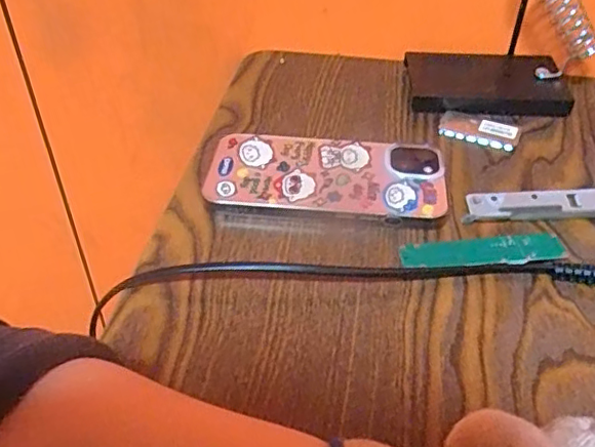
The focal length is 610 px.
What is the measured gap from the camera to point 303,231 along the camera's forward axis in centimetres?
35.0

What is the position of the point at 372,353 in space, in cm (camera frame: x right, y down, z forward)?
(3.6, 6.1, 28.9)

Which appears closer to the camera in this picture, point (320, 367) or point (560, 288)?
point (320, 367)

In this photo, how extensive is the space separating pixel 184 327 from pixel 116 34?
330 mm

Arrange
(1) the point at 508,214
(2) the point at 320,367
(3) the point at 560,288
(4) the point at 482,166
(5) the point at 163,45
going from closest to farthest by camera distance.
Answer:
(2) the point at 320,367 < (3) the point at 560,288 < (1) the point at 508,214 < (4) the point at 482,166 < (5) the point at 163,45

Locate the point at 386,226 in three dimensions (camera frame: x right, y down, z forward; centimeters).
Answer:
(5.0, 0.1, 34.4)

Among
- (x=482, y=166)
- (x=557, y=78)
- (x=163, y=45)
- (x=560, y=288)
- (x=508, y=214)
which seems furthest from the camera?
(x=163, y=45)

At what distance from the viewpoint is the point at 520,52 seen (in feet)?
1.522

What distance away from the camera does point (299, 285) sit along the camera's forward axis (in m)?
0.319

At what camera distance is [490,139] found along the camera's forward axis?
40.8 centimetres

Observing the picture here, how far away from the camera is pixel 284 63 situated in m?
0.482

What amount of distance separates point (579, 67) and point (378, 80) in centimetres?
15.8

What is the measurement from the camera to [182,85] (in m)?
0.585

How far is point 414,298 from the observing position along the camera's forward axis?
12.36 inches

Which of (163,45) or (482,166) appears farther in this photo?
(163,45)

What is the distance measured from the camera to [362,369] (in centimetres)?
28.3

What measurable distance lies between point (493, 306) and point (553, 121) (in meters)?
0.177

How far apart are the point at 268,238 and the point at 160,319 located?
7.9 centimetres

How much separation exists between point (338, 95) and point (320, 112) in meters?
0.025

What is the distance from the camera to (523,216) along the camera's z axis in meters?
0.349

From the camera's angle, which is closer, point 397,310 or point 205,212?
point 397,310

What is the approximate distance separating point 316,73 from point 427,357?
25.7 cm

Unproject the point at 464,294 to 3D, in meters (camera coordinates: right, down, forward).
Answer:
(0.086, 0.037, 0.314)
